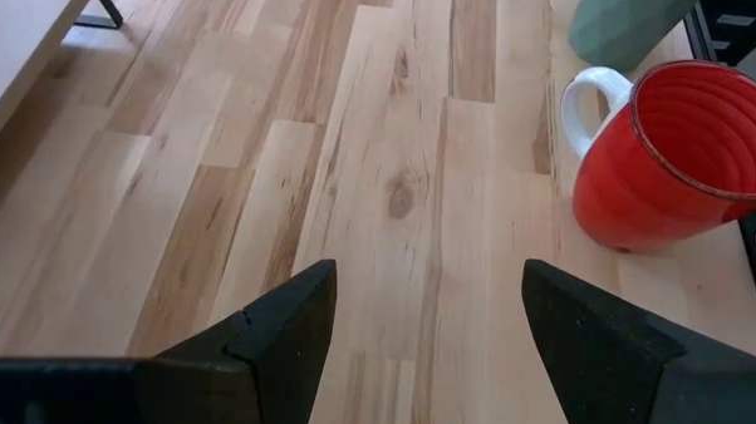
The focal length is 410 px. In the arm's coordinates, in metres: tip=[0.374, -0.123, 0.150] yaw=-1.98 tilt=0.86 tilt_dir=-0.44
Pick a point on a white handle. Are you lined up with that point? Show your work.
White handle: at (598, 77)
Going straight down, the gripper lands at: (405, 365)
Offset right in the picture ≈ 0.111 m
Offset up in the picture ≈ 0.148 m
Picture right, in the arm's axes = (cos(yaw), sin(yaw)) = (cos(-1.98), sin(-1.98)) = (-0.398, -0.917)
Picture up, in the arm's axes = (-sin(yaw), cos(yaw)) = (0.917, -0.398)
Move = offset right * picture right + offset up * picture up = 0.111 * (-0.398, -0.917) + 0.148 * (0.917, -0.398) = (0.092, -0.161) m
Target = tip + move = (0.374, -0.123) + (0.092, -0.161) = (0.466, -0.284) m
Length of the move = sqrt(0.092^2 + (-0.161)^2) = 0.185 m
Lined up (within 0.02 m)? 0.185 >= 0.02, so no
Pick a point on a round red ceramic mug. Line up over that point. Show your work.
Round red ceramic mug: at (690, 153)
Going straight down, the gripper lands at: (405, 365)
Offset right in the picture ≈ 0.180 m
Offset up in the picture ≈ 0.120 m
Picture right, in the arm's axes = (cos(yaw), sin(yaw)) = (cos(-1.98), sin(-1.98)) = (-0.398, -0.917)
Picture up, in the arm's axes = (-sin(yaw), cos(yaw)) = (0.917, -0.398)
Move = offset right * picture right + offset up * picture up = 0.180 * (-0.398, -0.917) + 0.120 * (0.917, -0.398) = (0.038, -0.213) m
Target = tip + move = (0.374, -0.123) + (0.038, -0.213) = (0.412, -0.336) m
Length of the move = sqrt(0.038^2 + (-0.213)^2) = 0.216 m
Lined up to begin with (within 0.02 m)? 0.216 >= 0.02, so no
